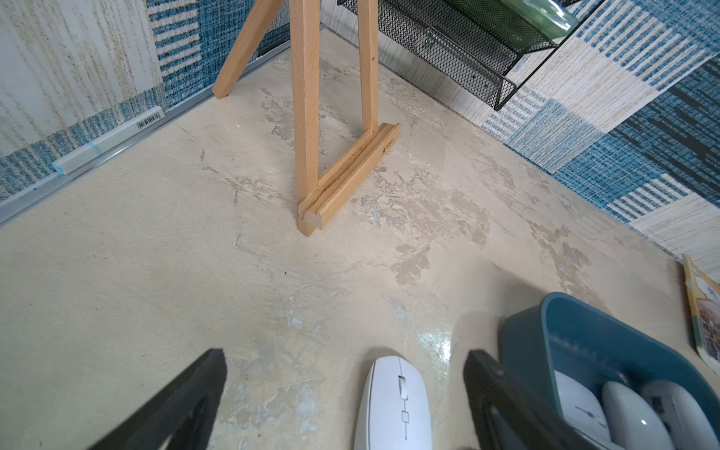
<question>Is it the spot at pixel [63, 296] or the spot at pixel [612, 385] that's closer to the camera? Tell me briefly.</question>
<answer>Closer: the spot at pixel [63, 296]</answer>
<question>distance camera the spot at pixel [590, 382]
Tell me briefly.</question>
<answer>It's about 0.298 m away.</answer>
<question>How far does the spot at pixel [259, 388] lie from the point of view of this shot? Tell me briefly.</question>
<answer>Its depth is about 0.193 m.</answer>
<question>Depth check: is the spot at pixel [269, 86] in front of the spot at pixel [236, 345] from the camera's point of view? Yes or no?</question>
<answer>no</answer>
<question>What depth does the camera see the spot at pixel [233, 122] at? Tell me briefly.</question>
<answer>I'd estimate 0.314 m.</answer>
